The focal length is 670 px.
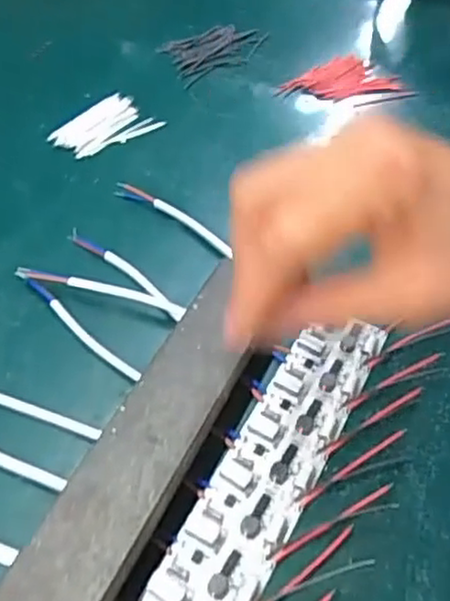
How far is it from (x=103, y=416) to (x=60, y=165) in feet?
0.566

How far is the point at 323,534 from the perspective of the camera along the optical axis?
283mm

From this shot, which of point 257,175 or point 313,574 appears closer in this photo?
point 257,175

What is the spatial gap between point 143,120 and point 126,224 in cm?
9.2

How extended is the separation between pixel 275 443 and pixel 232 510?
33 mm

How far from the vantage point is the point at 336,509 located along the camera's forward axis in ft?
0.956

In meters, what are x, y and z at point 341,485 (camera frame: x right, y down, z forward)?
(0.049, 0.075, 0.297)

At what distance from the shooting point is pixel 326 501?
0.965ft

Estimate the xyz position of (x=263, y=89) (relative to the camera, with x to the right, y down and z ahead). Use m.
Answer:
(0.028, -0.154, 0.465)

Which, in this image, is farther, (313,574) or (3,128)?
(3,128)

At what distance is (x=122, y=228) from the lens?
0.381m

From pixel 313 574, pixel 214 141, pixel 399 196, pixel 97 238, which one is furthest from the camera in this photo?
pixel 214 141

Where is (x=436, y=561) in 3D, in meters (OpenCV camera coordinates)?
(0.083, 0.099, 0.281)

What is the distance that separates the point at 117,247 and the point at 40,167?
8.5cm

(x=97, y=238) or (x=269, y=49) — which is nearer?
(x=97, y=238)

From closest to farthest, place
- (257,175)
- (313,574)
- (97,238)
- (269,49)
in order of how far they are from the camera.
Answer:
(257,175) < (313,574) < (97,238) < (269,49)

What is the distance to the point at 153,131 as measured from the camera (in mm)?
427

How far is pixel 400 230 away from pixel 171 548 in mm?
154

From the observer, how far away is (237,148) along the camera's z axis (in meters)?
0.421

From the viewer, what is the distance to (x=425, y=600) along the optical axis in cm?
27.3

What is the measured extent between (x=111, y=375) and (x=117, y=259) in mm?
68

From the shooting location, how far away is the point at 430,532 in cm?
28.8

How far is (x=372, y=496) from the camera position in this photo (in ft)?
0.949
